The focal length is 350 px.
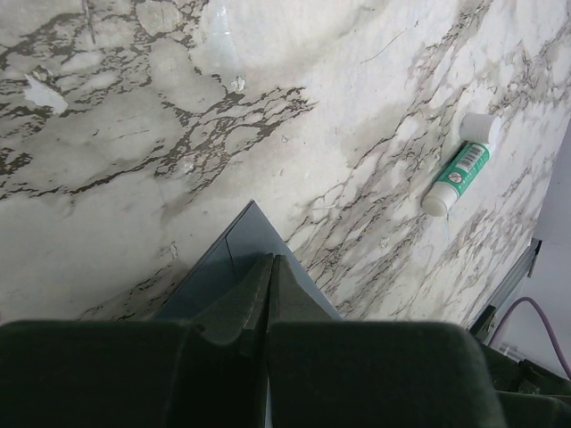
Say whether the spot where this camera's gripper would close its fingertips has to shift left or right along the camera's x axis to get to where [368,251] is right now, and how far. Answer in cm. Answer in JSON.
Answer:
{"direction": "right", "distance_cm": 5.6}

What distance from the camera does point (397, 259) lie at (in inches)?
9.88

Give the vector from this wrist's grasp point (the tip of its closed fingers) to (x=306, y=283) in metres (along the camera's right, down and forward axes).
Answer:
(0.016, 0.014, 0.030)

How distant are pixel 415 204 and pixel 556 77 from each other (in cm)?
30.2

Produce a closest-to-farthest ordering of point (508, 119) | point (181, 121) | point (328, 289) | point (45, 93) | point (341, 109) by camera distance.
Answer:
point (45, 93)
point (181, 121)
point (341, 109)
point (328, 289)
point (508, 119)

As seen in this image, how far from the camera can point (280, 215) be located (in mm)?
151

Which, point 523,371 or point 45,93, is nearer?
point 45,93

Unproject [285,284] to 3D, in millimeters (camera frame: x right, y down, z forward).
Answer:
(-1, 20, 107)

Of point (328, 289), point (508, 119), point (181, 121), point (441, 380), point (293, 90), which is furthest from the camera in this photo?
point (508, 119)

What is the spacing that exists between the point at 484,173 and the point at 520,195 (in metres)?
0.185

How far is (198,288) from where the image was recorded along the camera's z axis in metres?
0.131

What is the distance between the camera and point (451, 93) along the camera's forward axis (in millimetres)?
225

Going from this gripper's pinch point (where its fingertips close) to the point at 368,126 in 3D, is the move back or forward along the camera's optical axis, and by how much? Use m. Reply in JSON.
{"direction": "forward", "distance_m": 0.025}

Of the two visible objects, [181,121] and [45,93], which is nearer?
[45,93]

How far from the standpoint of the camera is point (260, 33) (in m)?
0.115

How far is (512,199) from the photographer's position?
439 mm

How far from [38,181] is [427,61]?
192 mm

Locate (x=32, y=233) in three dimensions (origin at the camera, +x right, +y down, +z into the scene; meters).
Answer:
(-0.065, 0.004, 0.088)

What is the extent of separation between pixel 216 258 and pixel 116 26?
80mm

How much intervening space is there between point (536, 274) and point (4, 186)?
2.801 ft

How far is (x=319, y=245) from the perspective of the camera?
17.8 centimetres

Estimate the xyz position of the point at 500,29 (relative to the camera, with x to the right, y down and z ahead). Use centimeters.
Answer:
(15.2, -13.5, 24.7)

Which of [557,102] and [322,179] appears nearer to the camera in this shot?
[322,179]

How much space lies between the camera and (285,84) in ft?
0.424

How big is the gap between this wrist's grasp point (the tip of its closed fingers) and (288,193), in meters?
0.030

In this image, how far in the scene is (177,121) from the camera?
10.5cm

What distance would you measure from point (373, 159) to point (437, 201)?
0.077m
